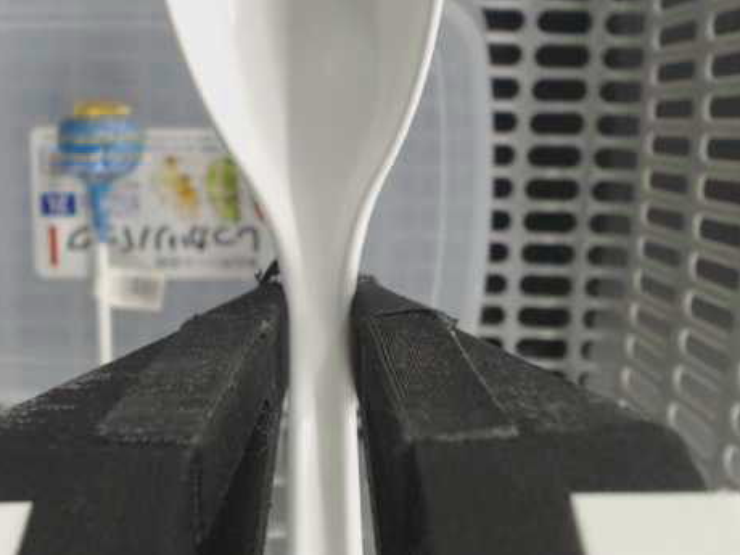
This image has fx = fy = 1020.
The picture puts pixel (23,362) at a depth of 14.7 inches.
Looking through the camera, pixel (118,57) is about 14.0 inches away.
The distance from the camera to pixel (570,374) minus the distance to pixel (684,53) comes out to 2.5 inches.
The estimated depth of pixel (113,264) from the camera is 14.4 inches.
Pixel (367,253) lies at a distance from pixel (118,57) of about 4.5 inches.
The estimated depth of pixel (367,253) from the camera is 14.9 inches.
